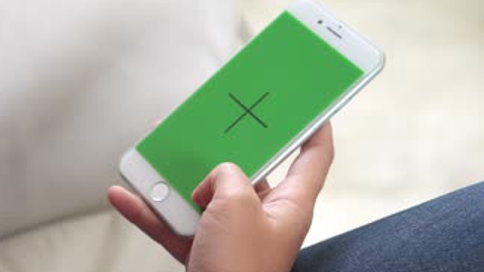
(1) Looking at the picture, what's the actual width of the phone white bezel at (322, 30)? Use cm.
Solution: Approx. 7.1 centimetres
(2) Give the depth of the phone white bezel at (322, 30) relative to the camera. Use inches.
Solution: Approx. 21.0 inches
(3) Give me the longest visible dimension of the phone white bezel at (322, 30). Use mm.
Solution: Approx. 137 millimetres
